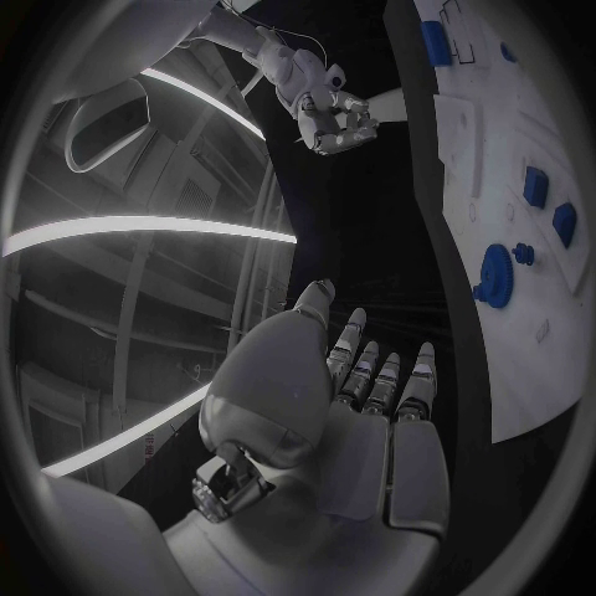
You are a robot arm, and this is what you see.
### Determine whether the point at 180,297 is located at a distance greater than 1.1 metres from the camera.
yes

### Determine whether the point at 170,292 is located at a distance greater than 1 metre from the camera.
yes

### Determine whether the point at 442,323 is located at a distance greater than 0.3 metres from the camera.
yes

